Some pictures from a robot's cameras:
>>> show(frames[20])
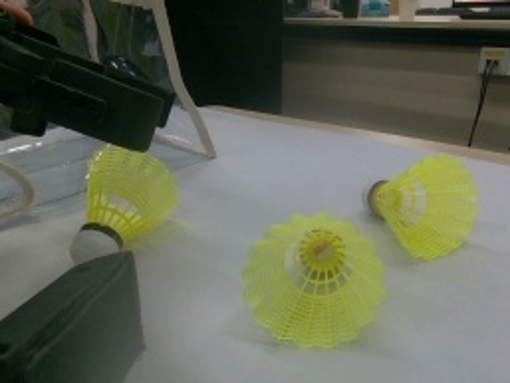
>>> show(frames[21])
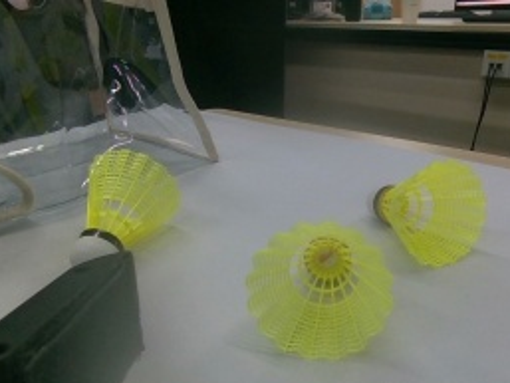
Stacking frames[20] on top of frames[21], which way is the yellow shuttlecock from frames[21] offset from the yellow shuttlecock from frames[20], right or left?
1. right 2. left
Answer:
1.
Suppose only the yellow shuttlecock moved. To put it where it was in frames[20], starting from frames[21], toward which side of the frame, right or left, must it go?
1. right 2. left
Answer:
2.
